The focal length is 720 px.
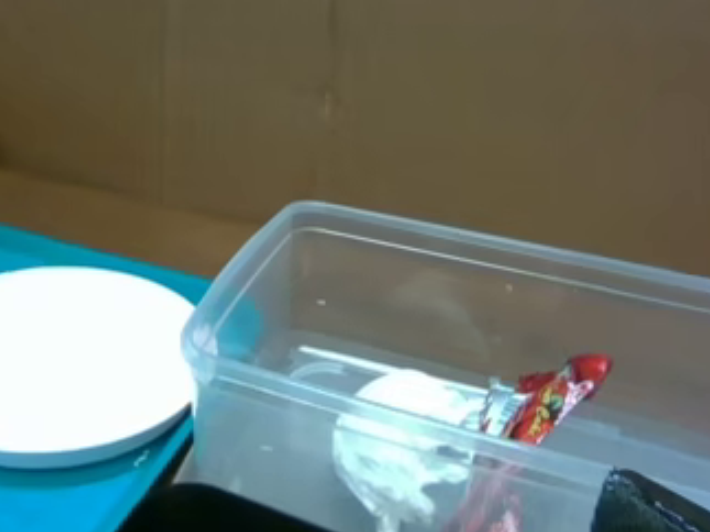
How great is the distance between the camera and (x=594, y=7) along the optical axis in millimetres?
532

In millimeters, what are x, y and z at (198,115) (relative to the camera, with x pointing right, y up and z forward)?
(-141, 136, 629)

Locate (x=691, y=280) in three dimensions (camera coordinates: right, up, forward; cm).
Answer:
(17.7, -0.7, 41.0)

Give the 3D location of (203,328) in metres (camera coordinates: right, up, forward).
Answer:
(-0.065, -0.027, 0.301)

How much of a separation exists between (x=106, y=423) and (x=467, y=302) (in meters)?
0.214

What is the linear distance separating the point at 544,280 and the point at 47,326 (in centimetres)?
30.0

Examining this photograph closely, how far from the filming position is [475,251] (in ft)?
1.361

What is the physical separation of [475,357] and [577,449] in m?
0.073

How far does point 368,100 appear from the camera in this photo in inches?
23.35

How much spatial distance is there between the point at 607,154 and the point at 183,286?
0.336 meters

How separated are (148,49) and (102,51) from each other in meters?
0.048

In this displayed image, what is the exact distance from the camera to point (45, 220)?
595mm

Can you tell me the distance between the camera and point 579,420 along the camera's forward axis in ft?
1.458

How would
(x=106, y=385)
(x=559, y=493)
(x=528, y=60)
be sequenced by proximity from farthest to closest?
(x=528, y=60), (x=106, y=385), (x=559, y=493)

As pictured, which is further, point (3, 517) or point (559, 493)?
point (3, 517)

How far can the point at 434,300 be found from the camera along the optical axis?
0.430 metres

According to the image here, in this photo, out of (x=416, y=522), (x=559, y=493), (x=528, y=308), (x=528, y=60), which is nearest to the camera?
(x=559, y=493)

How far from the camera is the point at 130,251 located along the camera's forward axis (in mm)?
567

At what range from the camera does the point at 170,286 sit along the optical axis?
499mm

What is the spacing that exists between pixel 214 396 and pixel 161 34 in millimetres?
418

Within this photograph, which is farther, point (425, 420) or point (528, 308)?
point (528, 308)

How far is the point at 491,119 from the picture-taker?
22.81 inches
